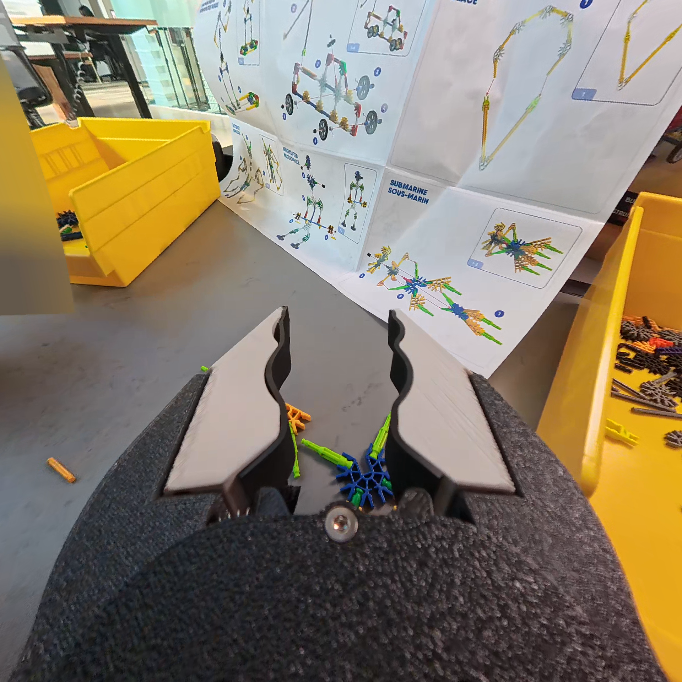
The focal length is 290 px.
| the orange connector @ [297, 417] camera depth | 20.7cm |
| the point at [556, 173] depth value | 22.1cm |
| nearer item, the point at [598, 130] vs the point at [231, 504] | The point at [231, 504] |
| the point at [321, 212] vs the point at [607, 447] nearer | The point at [607, 447] |
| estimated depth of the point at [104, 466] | 19.2cm |
